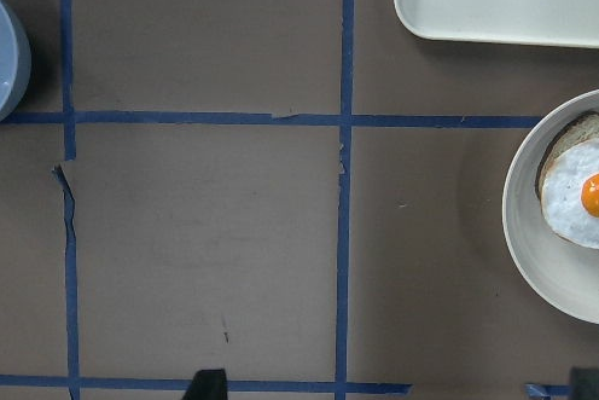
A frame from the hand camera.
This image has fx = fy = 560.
If the plate at (x=586, y=283) is your reference, is the fried egg at (x=597, y=197) up or down in this image?
Up

Would you say my fingertips are to the left of the fried egg at (x=597, y=197)?
Yes

Tell me: which way should the gripper move sideways to avoid the plate at (x=586, y=283), left or right?
Left

